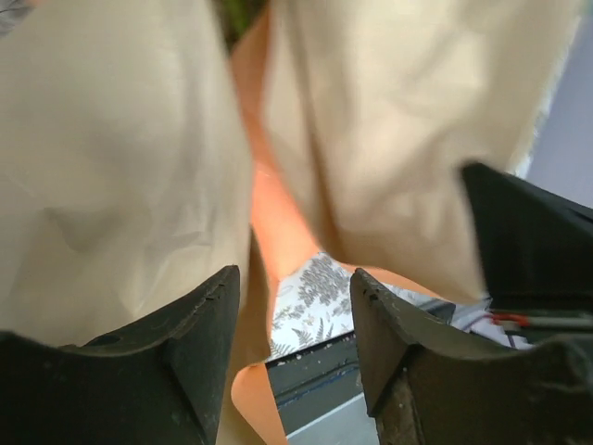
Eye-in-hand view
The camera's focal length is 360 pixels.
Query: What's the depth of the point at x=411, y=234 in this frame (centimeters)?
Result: The estimated depth of the point at x=411, y=234 from the camera is 23 cm.
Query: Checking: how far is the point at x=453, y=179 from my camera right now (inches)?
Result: The point at x=453, y=179 is at a depth of 9 in.
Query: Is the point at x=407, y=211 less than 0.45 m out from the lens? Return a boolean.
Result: True
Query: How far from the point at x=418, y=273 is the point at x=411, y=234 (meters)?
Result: The point at x=411, y=234 and the point at x=418, y=273 are 0.03 m apart.
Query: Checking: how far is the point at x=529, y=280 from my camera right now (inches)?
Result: From where the picture was taken, the point at x=529, y=280 is about 8 in away.
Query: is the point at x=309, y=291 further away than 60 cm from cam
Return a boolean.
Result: False
